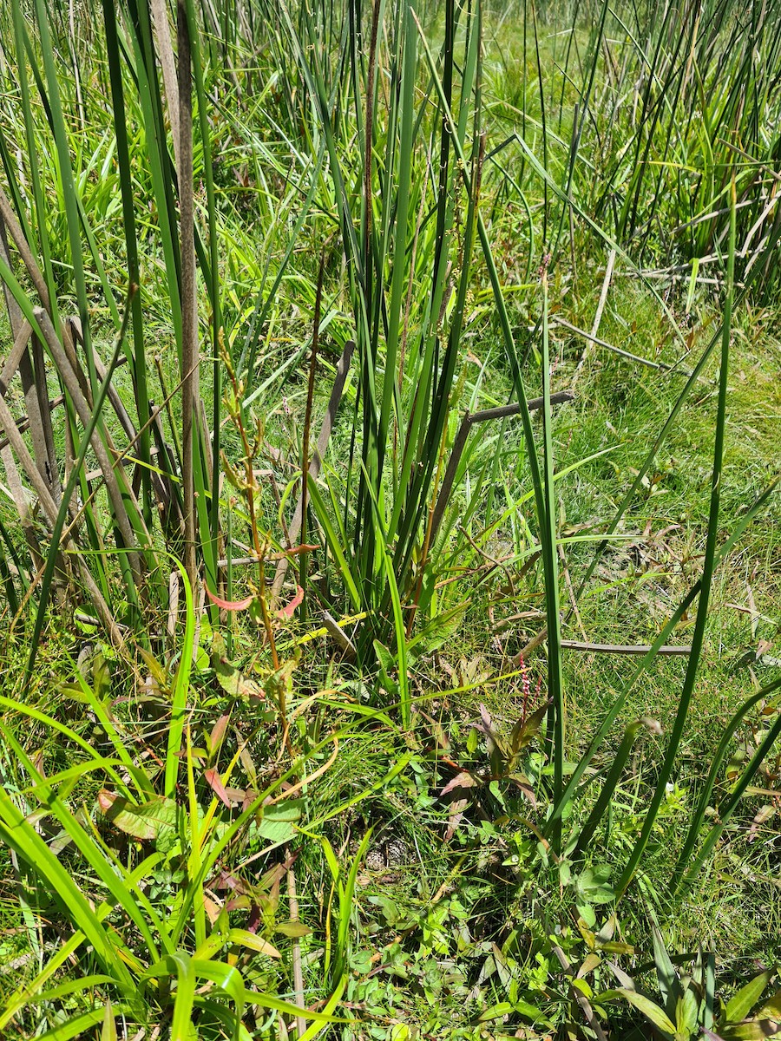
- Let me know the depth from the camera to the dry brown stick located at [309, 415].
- 119.6 centimetres.
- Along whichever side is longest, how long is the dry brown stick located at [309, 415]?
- 46.0 centimetres.
